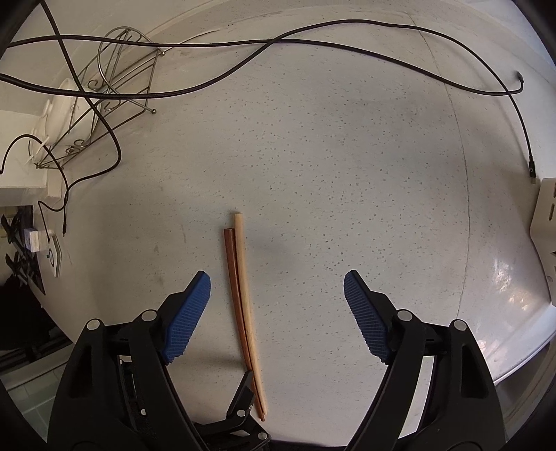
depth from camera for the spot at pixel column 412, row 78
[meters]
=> Roughly 0.128 meters.
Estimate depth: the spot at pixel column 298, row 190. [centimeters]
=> 15.9 centimeters, roughly.
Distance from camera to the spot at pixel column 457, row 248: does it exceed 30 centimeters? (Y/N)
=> N
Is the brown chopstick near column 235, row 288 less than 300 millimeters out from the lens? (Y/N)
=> Y
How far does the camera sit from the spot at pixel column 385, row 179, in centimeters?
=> Roughly 14.3 centimeters from the viewpoint.
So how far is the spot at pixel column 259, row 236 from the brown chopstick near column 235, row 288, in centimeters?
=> ~5.0 centimeters
